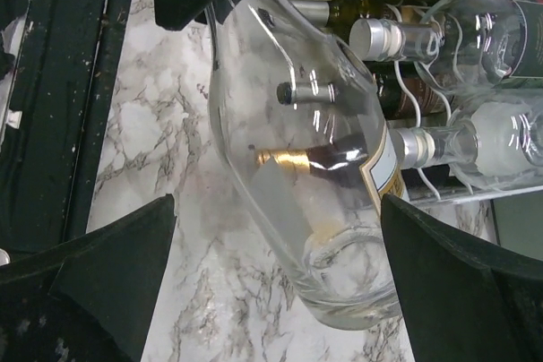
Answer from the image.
How far apart are the jaw tips and the bottle near x=305, y=202 (inches)?

around 1.0in

